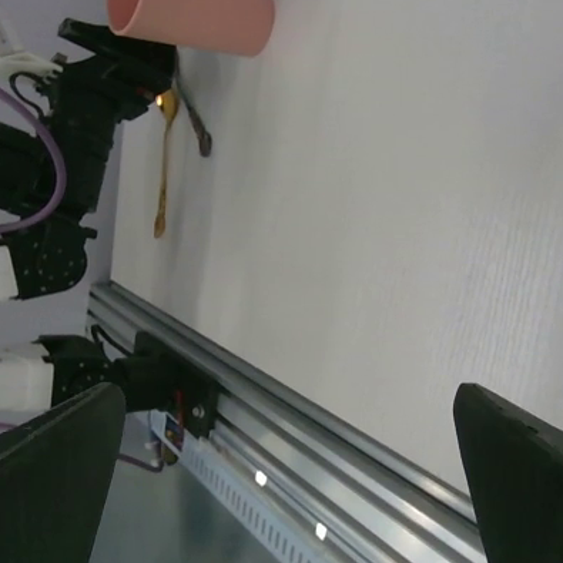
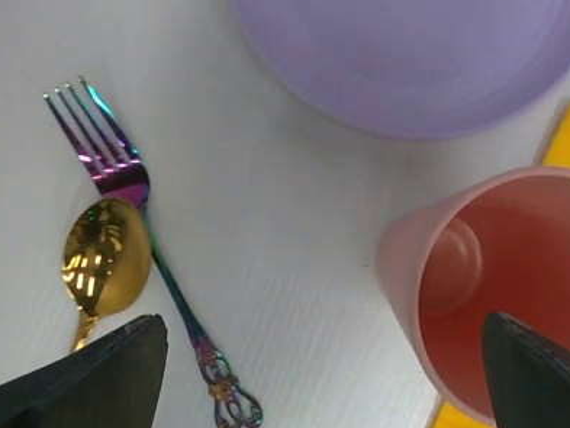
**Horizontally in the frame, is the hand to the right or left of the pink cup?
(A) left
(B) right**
A

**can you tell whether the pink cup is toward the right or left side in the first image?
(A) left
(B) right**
A

